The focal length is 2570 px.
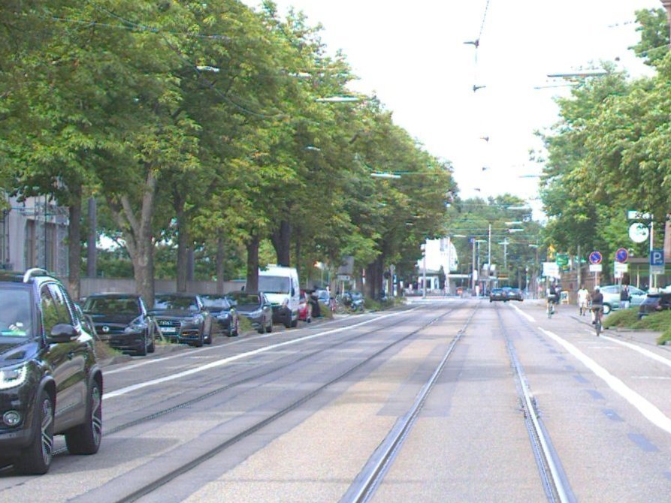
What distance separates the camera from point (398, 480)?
2021 centimetres

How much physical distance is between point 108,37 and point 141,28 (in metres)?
0.66

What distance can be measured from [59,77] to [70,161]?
6420 millimetres

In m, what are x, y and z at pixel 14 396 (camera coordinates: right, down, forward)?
(-2.56, 1.15, 20.70)

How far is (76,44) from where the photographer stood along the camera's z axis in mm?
47214

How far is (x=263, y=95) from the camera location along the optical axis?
251 feet

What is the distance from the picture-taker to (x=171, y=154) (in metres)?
63.1

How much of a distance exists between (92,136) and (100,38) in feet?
27.0

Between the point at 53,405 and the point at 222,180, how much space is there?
54534 mm

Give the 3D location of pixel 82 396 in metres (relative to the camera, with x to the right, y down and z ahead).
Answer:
(-2.10, 1.20, 21.56)

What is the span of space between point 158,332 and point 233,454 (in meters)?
37.0

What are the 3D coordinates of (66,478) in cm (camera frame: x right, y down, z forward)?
(-209, 176, 2011)

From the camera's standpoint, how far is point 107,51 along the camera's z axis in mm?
45585

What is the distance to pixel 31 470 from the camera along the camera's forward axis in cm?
2095

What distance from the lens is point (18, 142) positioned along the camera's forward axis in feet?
148

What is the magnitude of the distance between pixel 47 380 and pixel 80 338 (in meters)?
1.15

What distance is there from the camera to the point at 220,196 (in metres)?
75.2

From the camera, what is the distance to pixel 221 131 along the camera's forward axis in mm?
69866
